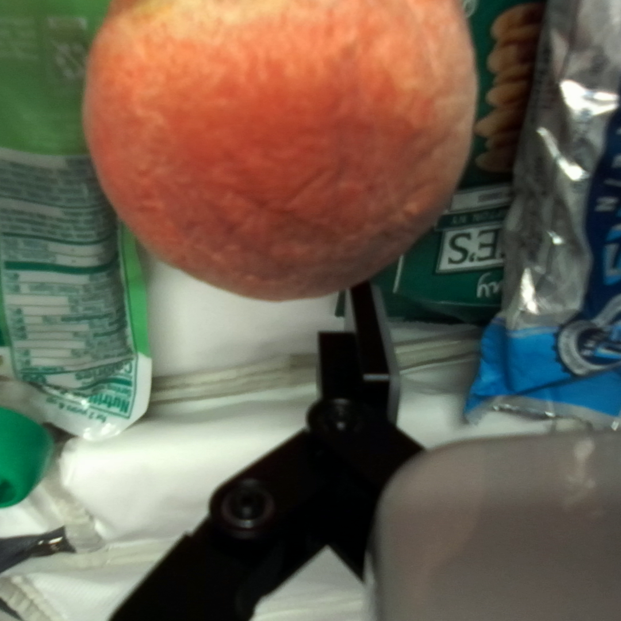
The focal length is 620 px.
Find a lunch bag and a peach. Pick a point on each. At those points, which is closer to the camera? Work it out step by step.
Lunch bag: at (212, 354), depth ~ 20.3 cm
Peach: at (282, 137), depth ~ 9.1 cm
Comparison: 9.1 < 20.3
Answer: peach
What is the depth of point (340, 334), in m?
0.135
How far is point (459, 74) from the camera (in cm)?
9.6
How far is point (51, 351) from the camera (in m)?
0.168
